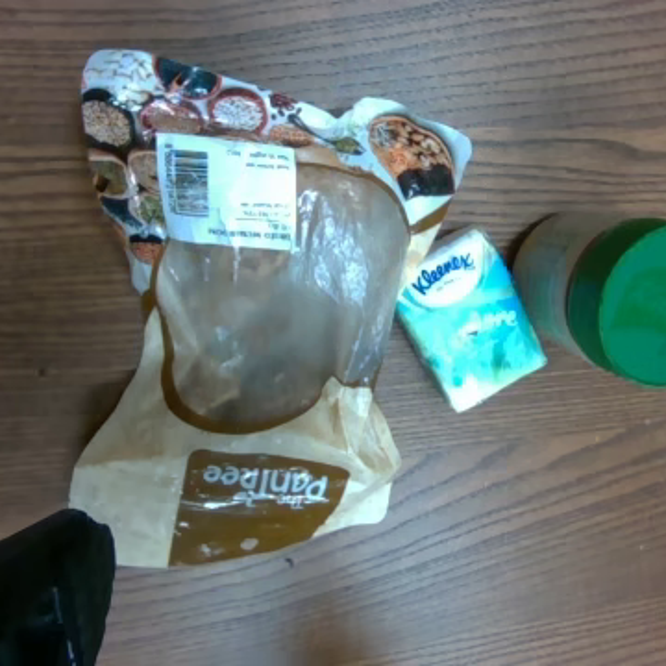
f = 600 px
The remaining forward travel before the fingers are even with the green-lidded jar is 14 cm.
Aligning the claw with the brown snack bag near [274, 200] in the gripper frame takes 4 cm left and 2 cm up.
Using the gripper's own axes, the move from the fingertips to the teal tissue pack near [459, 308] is 3 cm right, 4 cm down and 18 cm forward.
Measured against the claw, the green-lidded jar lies right.
